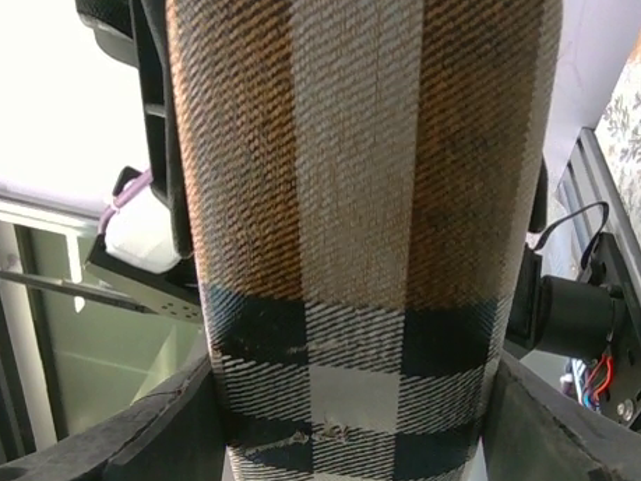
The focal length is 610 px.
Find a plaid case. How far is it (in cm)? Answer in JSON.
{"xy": [363, 51], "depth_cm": 8.3}
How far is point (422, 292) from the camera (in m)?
0.103
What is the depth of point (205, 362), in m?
0.128
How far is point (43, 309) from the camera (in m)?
3.265
